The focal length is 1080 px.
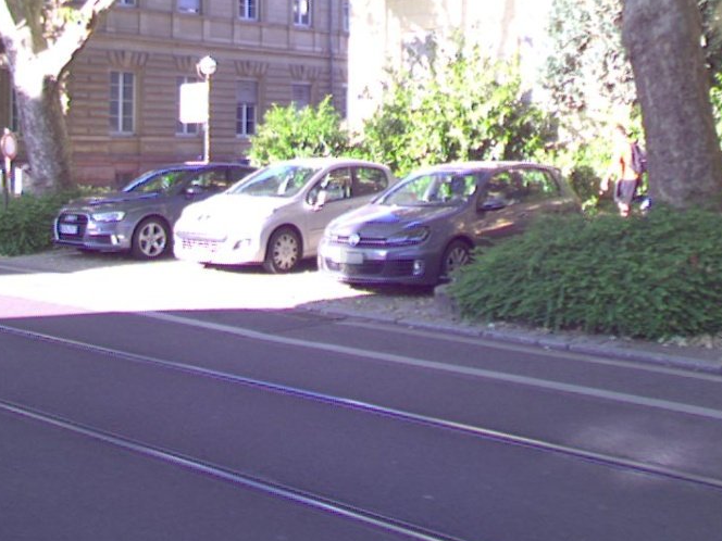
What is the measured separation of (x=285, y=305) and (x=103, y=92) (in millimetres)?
26065

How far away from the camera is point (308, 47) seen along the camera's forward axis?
42.4 metres

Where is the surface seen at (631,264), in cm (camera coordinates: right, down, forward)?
(252, -6, 1022)

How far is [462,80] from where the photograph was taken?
2198 centimetres

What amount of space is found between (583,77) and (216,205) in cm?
787

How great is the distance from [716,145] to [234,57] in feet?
101

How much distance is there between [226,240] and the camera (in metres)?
14.1

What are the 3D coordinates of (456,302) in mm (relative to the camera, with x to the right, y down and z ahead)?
(948, 297, 11008)

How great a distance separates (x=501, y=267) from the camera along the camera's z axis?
1085cm

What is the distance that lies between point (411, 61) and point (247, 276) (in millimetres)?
9841

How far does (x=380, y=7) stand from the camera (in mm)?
26964

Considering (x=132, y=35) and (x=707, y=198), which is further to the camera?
(x=132, y=35)

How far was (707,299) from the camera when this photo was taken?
9797 millimetres

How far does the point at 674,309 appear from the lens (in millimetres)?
9579

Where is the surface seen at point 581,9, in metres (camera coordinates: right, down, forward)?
(3.84, -4.42, 18.50)

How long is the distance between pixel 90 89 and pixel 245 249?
2382cm

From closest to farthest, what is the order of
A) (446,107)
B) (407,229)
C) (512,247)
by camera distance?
(407,229), (512,247), (446,107)

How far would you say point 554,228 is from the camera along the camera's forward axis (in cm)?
1143

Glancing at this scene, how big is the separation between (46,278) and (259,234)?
2.99 meters

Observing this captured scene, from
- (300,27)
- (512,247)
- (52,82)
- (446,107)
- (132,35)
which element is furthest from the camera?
(300,27)

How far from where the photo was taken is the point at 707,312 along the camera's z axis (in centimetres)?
976

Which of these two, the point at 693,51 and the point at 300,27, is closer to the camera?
the point at 693,51
